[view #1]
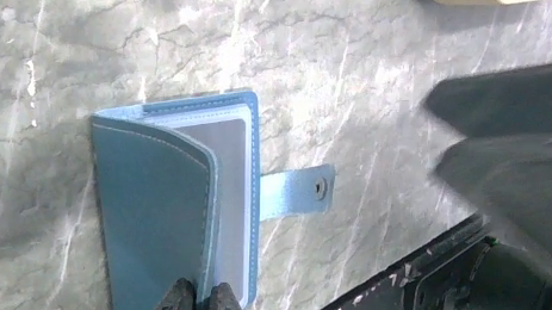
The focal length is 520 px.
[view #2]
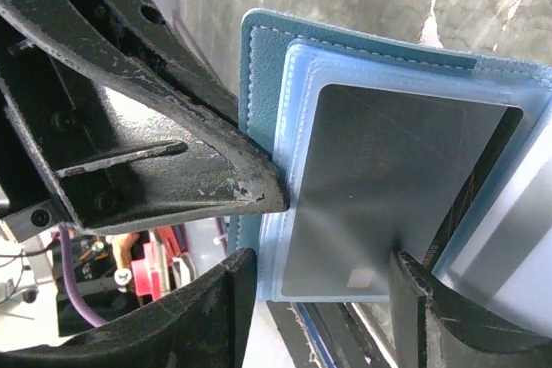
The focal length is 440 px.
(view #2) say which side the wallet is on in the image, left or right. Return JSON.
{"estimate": "right"}

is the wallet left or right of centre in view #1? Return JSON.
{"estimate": "left"}

